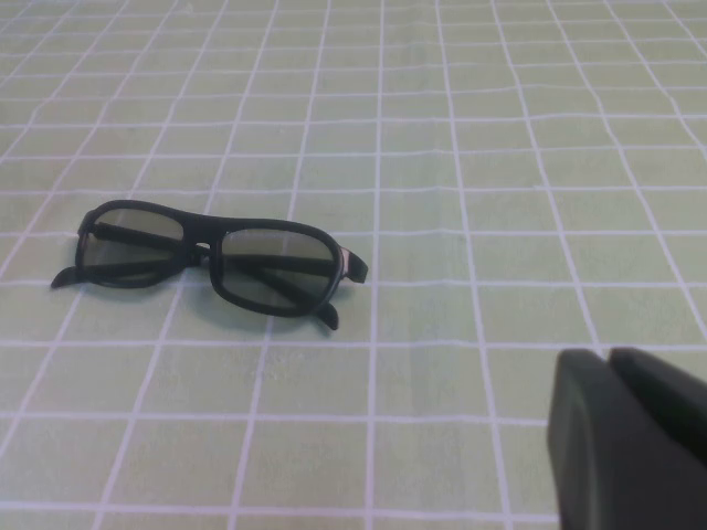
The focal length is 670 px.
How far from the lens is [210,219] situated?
0.339m

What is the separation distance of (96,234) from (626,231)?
0.934 ft

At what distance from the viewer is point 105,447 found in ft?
0.865

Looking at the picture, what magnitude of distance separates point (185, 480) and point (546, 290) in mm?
188

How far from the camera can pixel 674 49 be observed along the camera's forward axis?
0.535 m

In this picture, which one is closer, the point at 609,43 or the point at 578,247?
the point at 578,247

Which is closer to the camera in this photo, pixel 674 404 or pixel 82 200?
pixel 674 404

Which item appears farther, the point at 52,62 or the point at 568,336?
the point at 52,62

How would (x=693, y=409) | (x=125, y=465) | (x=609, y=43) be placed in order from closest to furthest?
(x=693, y=409) < (x=125, y=465) < (x=609, y=43)

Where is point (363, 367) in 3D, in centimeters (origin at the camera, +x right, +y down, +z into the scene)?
(0.6, 3.8, 29.3)

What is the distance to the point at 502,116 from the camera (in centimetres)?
46.6

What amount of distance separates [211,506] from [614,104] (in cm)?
38.4

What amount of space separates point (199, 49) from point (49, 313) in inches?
13.10

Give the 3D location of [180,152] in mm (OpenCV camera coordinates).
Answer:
(-113, -84, 444)

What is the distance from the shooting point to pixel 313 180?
413 mm

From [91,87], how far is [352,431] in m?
0.390

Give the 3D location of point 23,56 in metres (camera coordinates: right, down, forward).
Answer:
(-0.282, -0.192, 0.581)

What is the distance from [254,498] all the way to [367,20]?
1.606 feet

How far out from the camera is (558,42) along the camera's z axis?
55.6 centimetres

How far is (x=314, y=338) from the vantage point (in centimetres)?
30.7

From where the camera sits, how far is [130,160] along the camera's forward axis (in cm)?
43.8

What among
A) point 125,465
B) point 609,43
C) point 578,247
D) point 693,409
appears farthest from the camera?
point 609,43

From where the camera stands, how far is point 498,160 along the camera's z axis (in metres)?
0.422
